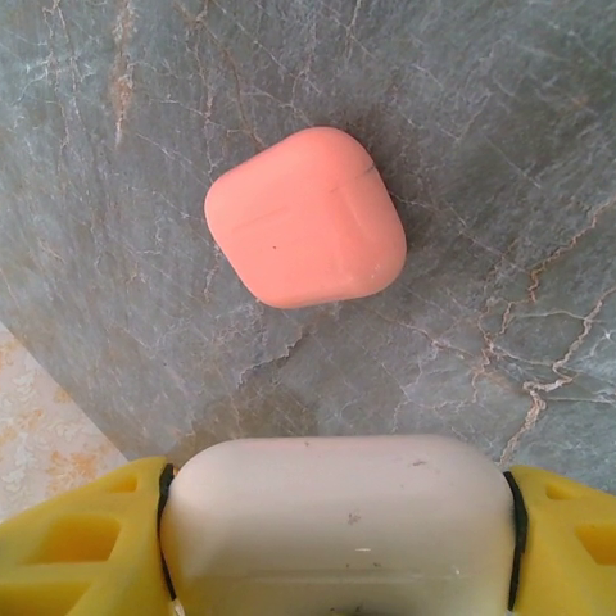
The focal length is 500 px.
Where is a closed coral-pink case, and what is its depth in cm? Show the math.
Pixel: (304, 216)
Edge pixels: (264, 150), (350, 298)
Apparent size = √((350 - 264)² + (298 - 150)²) = 171 px
Real size ≈ 4.3 cm
Distance = focal length · real size / apparent size = 500 · 4.3 / 171 = 12.6 cm
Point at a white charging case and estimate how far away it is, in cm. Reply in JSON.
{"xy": [335, 513], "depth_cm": 7.3}
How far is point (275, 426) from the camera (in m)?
0.246
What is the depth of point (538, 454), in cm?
15.2
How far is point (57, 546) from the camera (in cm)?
7.0
